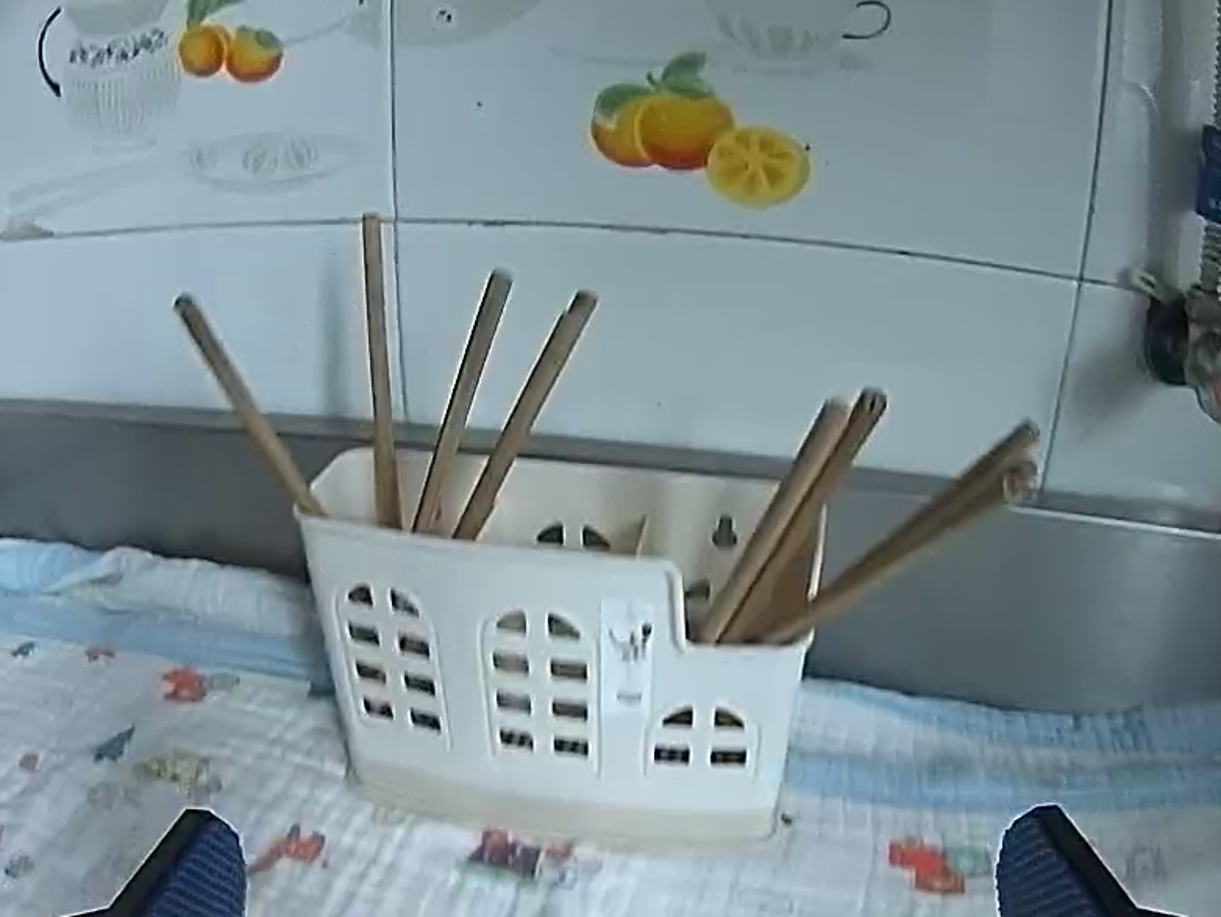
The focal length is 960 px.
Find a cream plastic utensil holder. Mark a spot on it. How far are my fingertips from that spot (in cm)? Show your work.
Where the fingertips would meet: at (622, 817), depth ≈ 12.9 cm
Cream plastic utensil holder: at (517, 677), depth ≈ 35.8 cm
Ahead = object depth − fingertip depth = 35.8 − 12.9 = 22.9 cm
Right of the fingertips ≈ -3.7 cm
Down from the fingertips ≈ 1.0 cm
Straight-line distance = √(ahead² + right² + down²) = √(22.9² + (-3.7)² + 1.0²) = 23.2 cm
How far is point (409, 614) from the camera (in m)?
0.355
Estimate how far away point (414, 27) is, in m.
0.401
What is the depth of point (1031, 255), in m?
0.398
